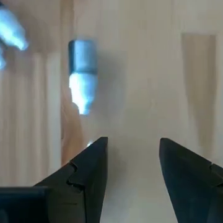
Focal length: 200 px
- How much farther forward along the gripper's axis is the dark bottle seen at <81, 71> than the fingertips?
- roughly 34 millimetres
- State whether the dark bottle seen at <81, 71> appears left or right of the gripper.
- left
